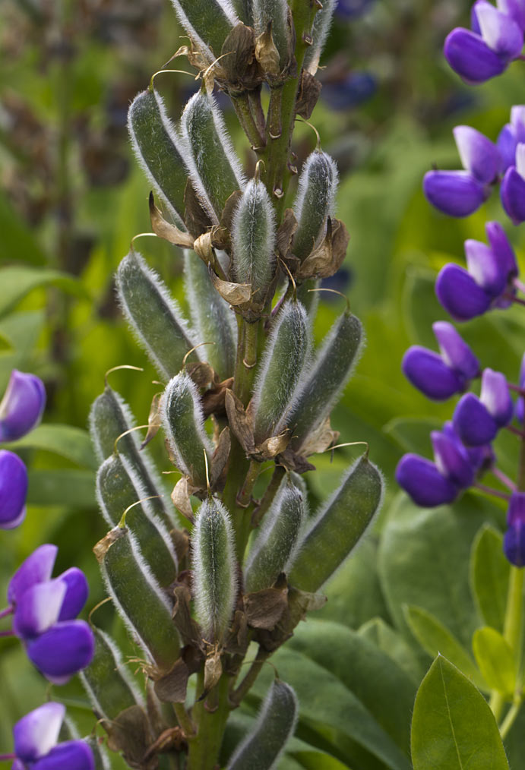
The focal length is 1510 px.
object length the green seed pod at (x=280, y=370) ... 3 cm
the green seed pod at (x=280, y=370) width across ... 1 cm
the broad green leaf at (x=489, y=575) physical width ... 1 cm
